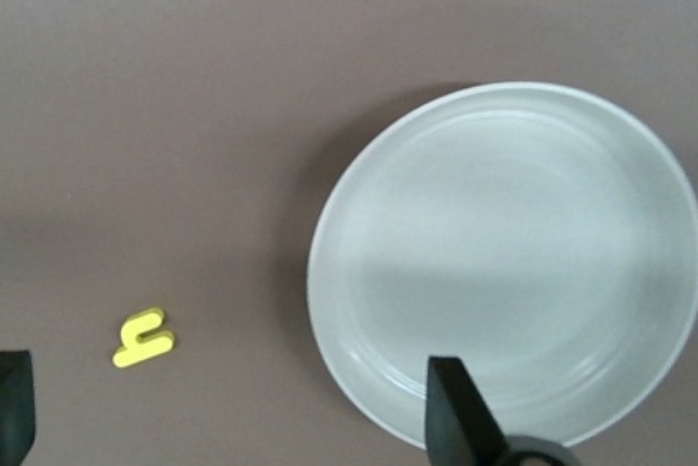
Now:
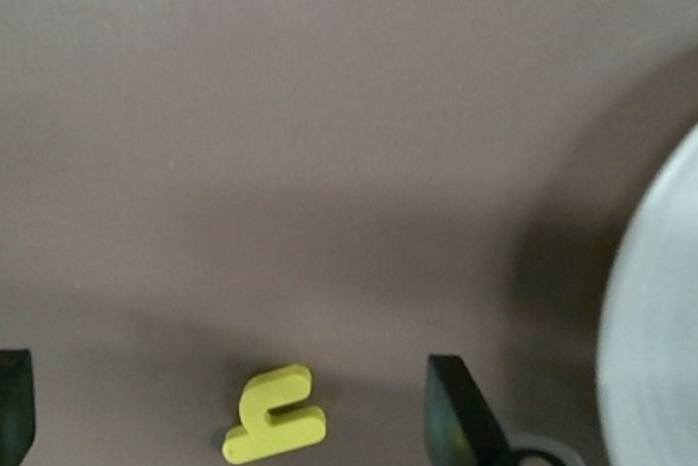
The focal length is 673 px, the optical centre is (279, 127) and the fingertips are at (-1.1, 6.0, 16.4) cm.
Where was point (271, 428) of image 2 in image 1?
[140, 345]
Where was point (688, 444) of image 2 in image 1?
[366, 315]
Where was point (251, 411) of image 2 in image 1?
[128, 336]
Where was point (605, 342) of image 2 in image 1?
[311, 258]
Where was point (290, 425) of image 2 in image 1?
[151, 342]
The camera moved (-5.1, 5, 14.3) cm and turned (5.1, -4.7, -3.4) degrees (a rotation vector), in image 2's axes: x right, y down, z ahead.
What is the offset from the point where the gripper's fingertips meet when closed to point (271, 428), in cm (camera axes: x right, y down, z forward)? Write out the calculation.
Same point in image 1: (140, 345)
Lens distortion: small
Without the rotation = (140, 345) rotated by (-5.1, 4.7, 3.4) degrees = (178, 402)
Disparity in x = 178 - 271 = -93 px
Pixels from centre = 178 - 279 = -101 px
Depth = (focal length × move right - pixels from centre × move ahead) / disparity = (673 × (-5.1) - (-101) × 14.3) / (-93) = (-3432.3 - (-1444.3)) / (-93) = -1988 / (-93) = 21.4 cm
Right of the camera = (x - centre x) × depth / focal length = (271 - 279) × 21.4 / 673 = -0.3 cm
Down from the camera = (y - centre y) × depth / focal length = (428 - 127) × 21.4 / 673 = 9.6 cm
From the fingertips = (right, down, depth) - fingertips = (-0.3, 9.6, 21.4) - (-1.1, 6.0, 16.4) = (0.8, 3.6, 5.0) cm
Between the fingers? no
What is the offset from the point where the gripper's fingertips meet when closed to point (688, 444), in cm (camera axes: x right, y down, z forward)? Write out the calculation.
Same point in image 1: (366, 315)
Lens distortion: small
Without the rotation = (366, 315) rotated by (-5.1, 4.7, 3.4) degrees = (413, 391)
Disparity in x = 413 - 688 = -275 px
Pixels from centre = 413 - 279 = 134 px
Depth = (focal length × move right - pixels from centre × move ahead) / disparity = (673 × (-5.1) - 134 × 14.3) / (-275) = (-3432.3 - 1916.2) / (-275) = -5348.5 / (-275) = 19.4 cm
Right of the camera ≈ 11.9 cm
Down from the camera ≈ 9.3 cm
From the fingertips = (right, down, depth) - fingertips = (11.9, 9.3, 19.4) - (-1.1, 6.0, 16.4) = (13.0, 3.3, 3.0) cm
Between the fingers? no
